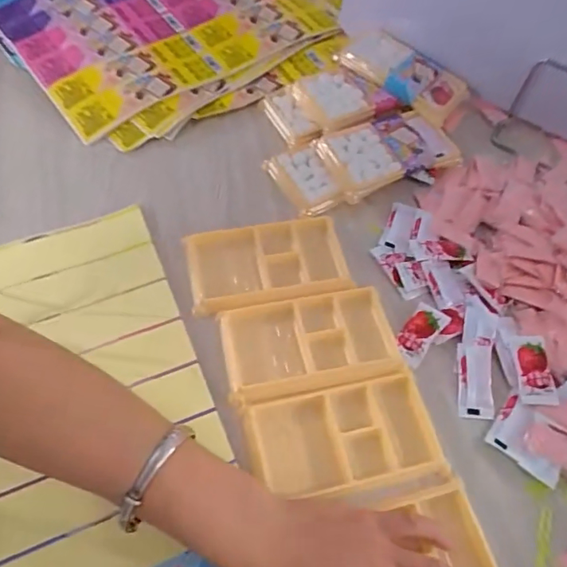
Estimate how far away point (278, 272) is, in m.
0.422
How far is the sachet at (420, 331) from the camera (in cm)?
41.2
